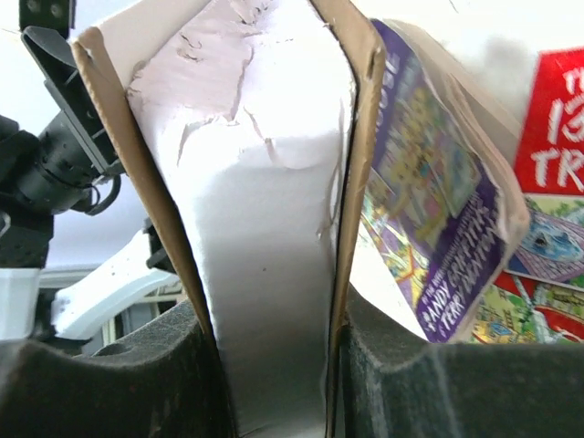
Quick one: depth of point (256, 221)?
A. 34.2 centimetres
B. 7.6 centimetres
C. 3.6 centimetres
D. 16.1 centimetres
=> B.
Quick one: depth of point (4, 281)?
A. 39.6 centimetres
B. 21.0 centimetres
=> A.
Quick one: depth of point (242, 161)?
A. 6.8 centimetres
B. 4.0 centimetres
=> A.
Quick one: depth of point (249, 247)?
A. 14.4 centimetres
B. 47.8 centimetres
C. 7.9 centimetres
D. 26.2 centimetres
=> C.
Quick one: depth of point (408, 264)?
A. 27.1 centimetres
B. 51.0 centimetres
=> A.
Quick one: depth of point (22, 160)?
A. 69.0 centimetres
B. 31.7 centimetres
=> B.
